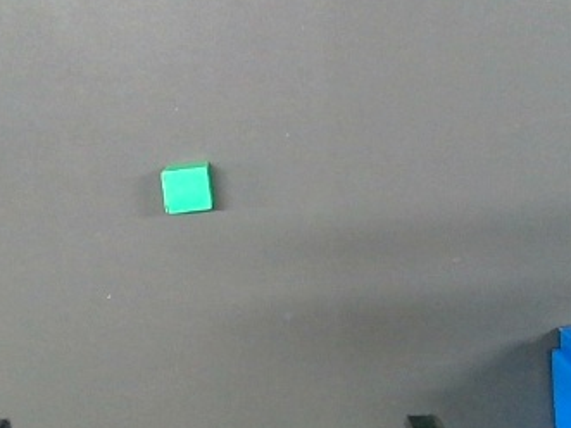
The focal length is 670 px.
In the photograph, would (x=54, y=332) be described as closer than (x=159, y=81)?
No

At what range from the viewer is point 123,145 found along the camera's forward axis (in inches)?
22.08

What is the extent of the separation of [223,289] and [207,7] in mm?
241

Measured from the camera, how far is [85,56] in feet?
1.780

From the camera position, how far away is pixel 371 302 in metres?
0.604

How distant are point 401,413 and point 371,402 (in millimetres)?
30

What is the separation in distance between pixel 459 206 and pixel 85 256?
0.330 meters

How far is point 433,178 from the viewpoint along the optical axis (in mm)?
583

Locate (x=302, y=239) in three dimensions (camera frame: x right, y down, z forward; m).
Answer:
(0.014, 0.022, 0.588)

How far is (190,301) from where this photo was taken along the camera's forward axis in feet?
1.950

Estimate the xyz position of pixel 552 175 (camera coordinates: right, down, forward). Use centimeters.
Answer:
(23.1, -3.4, 58.9)

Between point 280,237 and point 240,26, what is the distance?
0.181 m

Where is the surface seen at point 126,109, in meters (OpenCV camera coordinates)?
(-0.134, -0.088, 0.555)

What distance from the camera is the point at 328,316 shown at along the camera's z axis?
0.605 metres

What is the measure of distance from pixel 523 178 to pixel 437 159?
0.078 meters

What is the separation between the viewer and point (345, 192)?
22.88 inches

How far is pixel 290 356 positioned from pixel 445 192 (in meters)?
0.201

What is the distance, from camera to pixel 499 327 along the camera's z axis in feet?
2.022

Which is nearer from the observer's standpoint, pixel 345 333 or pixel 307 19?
pixel 307 19

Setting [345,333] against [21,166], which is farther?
[345,333]

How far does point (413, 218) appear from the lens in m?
0.590
